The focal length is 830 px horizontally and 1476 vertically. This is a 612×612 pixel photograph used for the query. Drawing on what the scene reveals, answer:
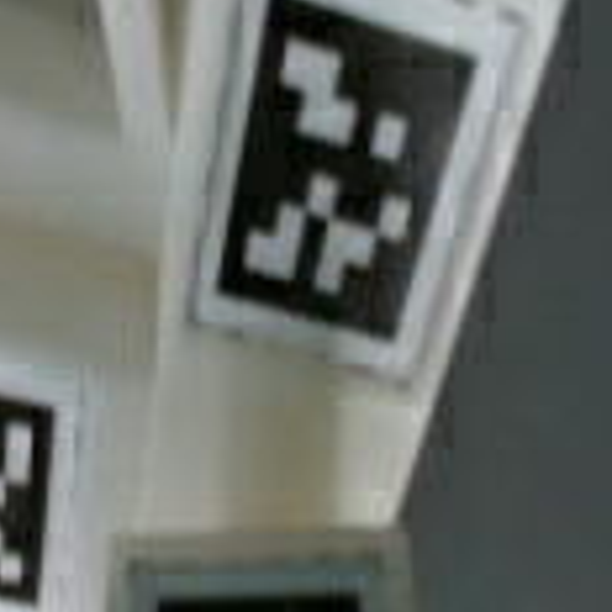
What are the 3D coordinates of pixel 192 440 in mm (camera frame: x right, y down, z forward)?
(-13, 8, 92)

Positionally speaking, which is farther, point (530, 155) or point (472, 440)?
point (472, 440)

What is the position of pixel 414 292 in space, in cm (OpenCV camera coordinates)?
(1.1, -0.1, 8.8)

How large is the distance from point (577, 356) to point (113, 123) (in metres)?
0.182

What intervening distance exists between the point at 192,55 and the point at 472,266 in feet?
0.101

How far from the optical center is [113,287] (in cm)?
8.9

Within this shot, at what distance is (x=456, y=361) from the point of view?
23.5 cm

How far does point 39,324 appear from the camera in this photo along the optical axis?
0.281ft

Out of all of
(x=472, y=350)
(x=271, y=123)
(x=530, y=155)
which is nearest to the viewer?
(x=271, y=123)

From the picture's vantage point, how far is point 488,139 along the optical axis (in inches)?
3.22

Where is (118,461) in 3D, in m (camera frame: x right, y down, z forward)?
(-0.021, 0.010, 0.092)

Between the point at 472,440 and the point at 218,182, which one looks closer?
the point at 218,182

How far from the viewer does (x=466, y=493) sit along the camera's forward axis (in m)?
0.257

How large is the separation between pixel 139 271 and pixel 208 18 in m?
0.023

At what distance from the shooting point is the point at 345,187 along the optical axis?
0.082m

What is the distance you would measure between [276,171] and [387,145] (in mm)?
10

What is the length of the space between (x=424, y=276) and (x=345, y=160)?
1.2cm

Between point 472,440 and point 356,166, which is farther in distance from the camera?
point 472,440

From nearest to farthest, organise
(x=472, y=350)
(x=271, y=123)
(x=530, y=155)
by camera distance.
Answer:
1. (x=271, y=123)
2. (x=530, y=155)
3. (x=472, y=350)

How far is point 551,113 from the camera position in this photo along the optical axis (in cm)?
20.8

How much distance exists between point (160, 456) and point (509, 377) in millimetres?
165

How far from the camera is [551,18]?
0.078 metres

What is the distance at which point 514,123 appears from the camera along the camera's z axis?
3.20 inches
